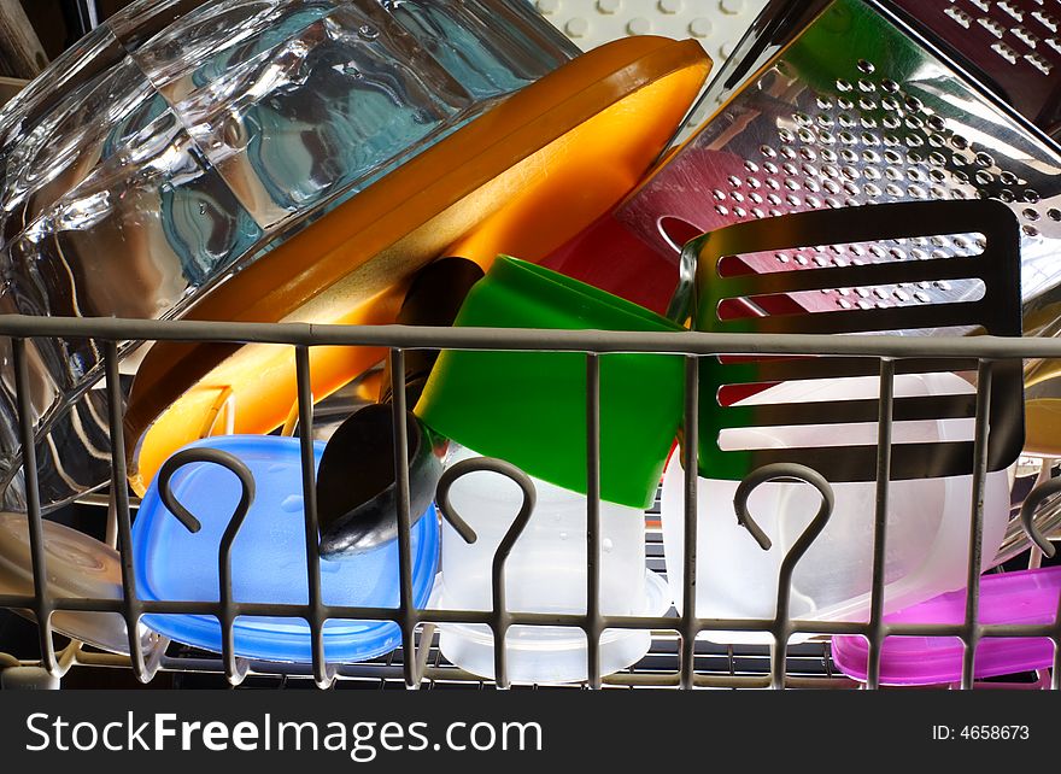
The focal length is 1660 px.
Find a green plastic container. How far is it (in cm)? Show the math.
Pixel: (556, 386)
Endpoints: (455, 323), (669, 449)
Apparent size = sqrt((669 - 455)^2 + (449 - 323)^2) = 248 px
Real size ≈ 6.6 cm
Depth = focal length * real size / apparent size = 1660 * 6.6 / 248 = 44.2 cm
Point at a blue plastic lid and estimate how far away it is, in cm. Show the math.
Pixel: (268, 558)
Endpoints: (138, 515), (425, 604)
Apparent size = sqrt((425 - 138)^2 + (604 - 515)^2) = 300 px
Real size ≈ 8.4 cm
Depth = focal length * real size / apparent size = 1660 * 8.4 / 300 = 46.5 cm
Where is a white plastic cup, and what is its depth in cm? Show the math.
Pixel: (845, 531)
Endpoints: (667, 564), (1007, 475)
Apparent size = sqrt((1007 - 667)^2 + (564 - 475)^2) = 351 px
Real size ≈ 9.7 cm
Depth = focal length * real size / apparent size = 1660 * 9.7 / 351 = 45.9 cm
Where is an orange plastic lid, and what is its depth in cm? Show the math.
Pixel: (410, 229)
Endpoints: (125, 437), (699, 51)
Apparent size = sqrt((699 - 125)^2 + (437 - 51)^2) = 692 px
Real size ≈ 19.4 cm
Depth = focal length * real size / apparent size = 1660 * 19.4 / 692 = 46.5 cm
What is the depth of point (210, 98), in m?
0.46
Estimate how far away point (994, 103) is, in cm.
45.9
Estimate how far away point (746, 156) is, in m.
0.49
